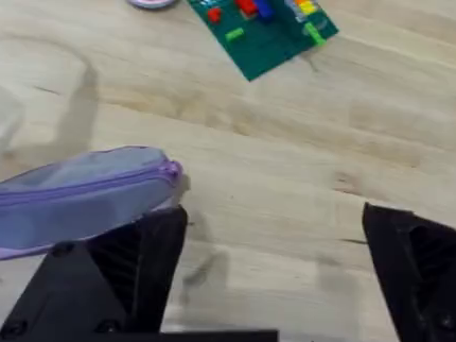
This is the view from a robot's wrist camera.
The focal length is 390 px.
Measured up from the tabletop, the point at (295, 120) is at 0.0 cm.
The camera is 43.9 cm above the tabletop.
